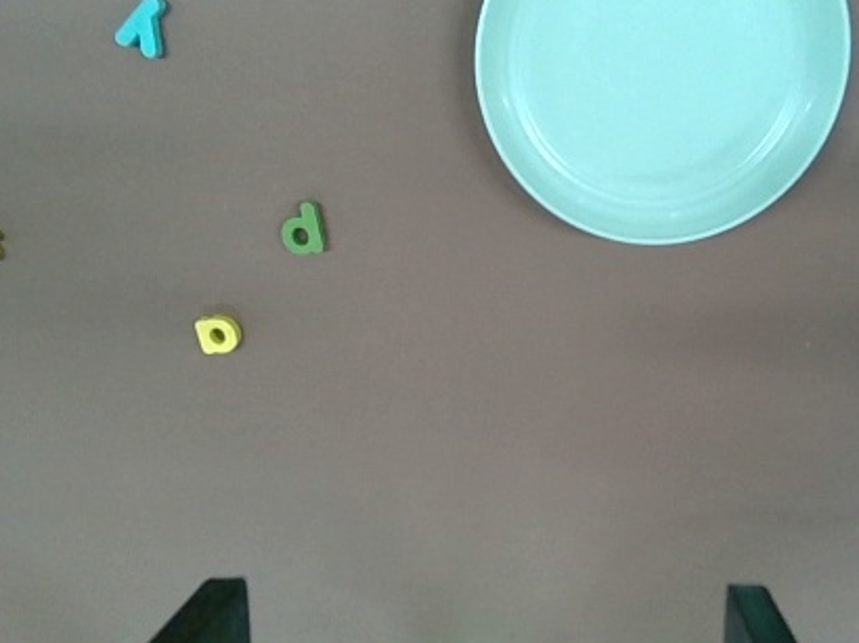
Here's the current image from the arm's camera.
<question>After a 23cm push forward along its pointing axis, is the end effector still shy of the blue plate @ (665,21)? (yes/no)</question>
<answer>Yes</answer>
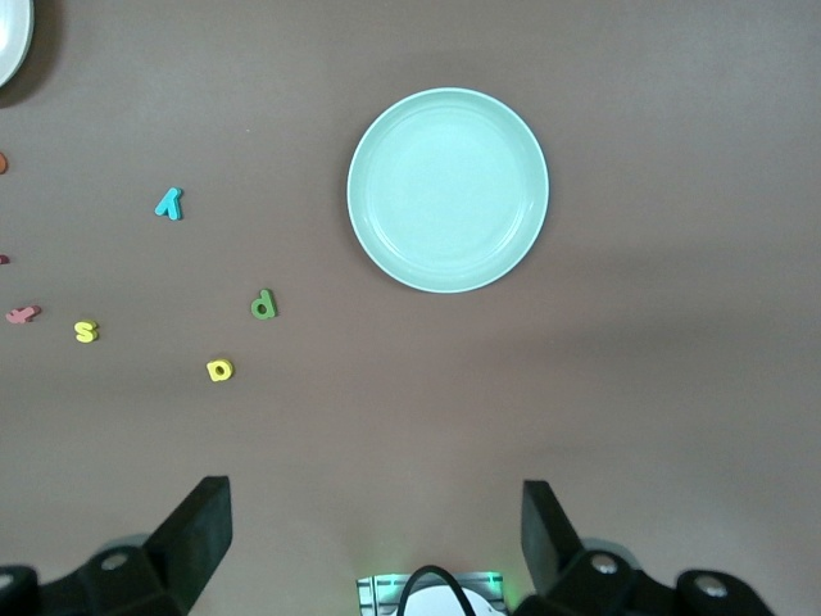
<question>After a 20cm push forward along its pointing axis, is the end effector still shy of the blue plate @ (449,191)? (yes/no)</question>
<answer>Yes</answer>
